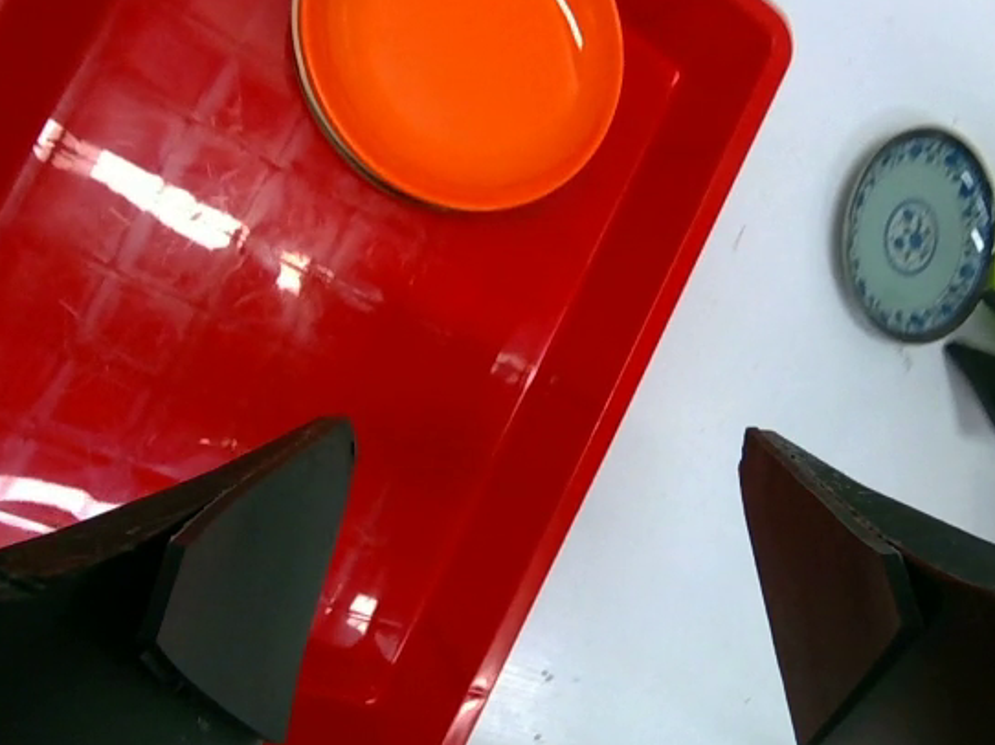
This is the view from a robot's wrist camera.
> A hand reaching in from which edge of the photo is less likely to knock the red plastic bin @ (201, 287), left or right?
Right
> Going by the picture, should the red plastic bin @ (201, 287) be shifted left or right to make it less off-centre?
Right
